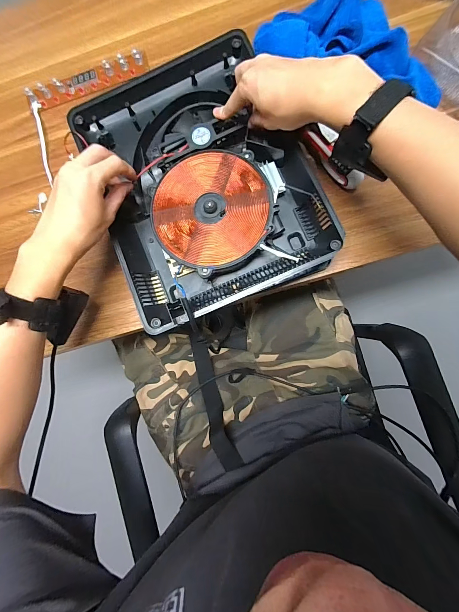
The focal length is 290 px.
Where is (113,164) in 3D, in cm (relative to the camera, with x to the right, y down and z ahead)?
(-13.0, -15.9, 32.7)

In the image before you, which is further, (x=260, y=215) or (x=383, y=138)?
(x=260, y=215)

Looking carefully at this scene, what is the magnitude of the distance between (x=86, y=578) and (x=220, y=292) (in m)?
0.321

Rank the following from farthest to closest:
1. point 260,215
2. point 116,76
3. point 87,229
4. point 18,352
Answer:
point 116,76, point 260,215, point 87,229, point 18,352

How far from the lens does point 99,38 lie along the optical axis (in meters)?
0.486

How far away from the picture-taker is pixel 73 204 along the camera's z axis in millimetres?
312

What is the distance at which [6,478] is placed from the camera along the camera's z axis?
0.283 m

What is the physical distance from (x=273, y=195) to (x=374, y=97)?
0.148 m

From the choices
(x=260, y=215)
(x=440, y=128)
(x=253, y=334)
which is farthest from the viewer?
(x=253, y=334)

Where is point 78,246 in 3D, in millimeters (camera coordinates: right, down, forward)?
(-168, -66, 324)

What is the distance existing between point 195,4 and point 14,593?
0.765 metres

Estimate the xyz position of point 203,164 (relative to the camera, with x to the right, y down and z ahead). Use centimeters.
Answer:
(-3.4, -18.8, 38.9)

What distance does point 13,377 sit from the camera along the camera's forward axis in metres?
0.292

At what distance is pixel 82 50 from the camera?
488mm

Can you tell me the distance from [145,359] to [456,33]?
72.9cm

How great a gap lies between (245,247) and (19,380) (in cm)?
28.7

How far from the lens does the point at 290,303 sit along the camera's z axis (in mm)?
582

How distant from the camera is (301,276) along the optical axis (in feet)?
1.352

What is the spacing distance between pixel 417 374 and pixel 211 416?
0.354 metres

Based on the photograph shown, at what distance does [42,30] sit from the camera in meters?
0.498

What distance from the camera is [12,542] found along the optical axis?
0.242 m

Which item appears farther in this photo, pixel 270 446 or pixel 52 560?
pixel 270 446

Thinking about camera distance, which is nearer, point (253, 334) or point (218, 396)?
point (218, 396)
